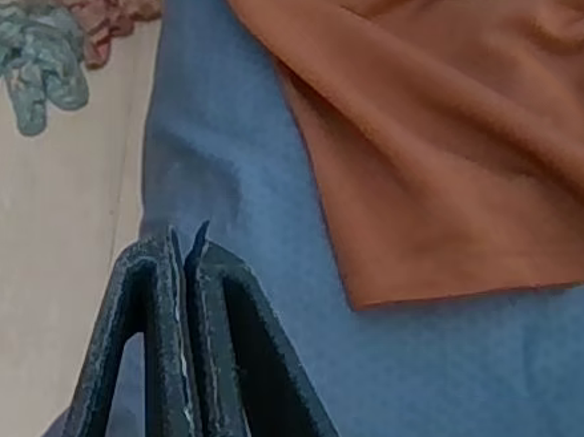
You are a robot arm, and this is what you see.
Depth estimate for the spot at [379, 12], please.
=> around 56.5 centimeters
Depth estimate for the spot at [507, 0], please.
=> around 54.9 centimeters
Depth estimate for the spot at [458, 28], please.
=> around 54.6 centimeters
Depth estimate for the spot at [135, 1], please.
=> around 146.6 centimeters
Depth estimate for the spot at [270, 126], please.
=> around 51.9 centimeters
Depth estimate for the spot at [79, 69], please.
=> around 140.6 centimeters
